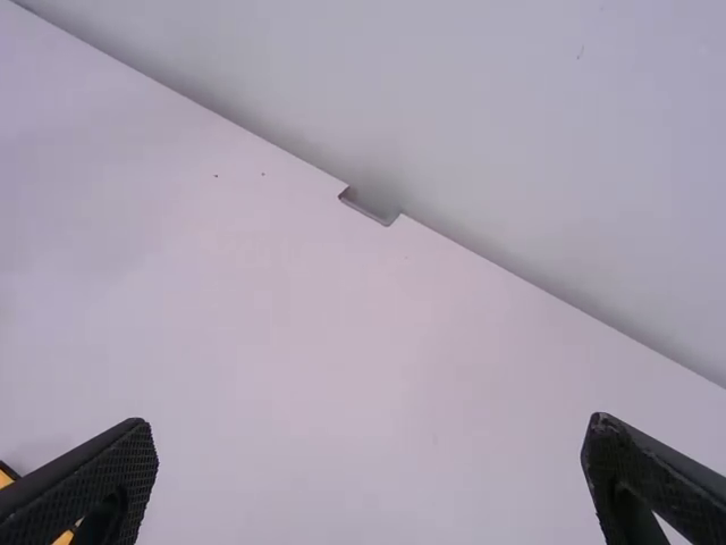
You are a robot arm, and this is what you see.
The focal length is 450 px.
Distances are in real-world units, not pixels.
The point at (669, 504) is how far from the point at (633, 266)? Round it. Roughly 40 centimetres.
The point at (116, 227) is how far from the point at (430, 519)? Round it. Roughly 34 centimetres.
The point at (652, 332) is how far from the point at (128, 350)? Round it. Roughly 47 centimetres.
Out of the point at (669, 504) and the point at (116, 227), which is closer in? The point at (669, 504).
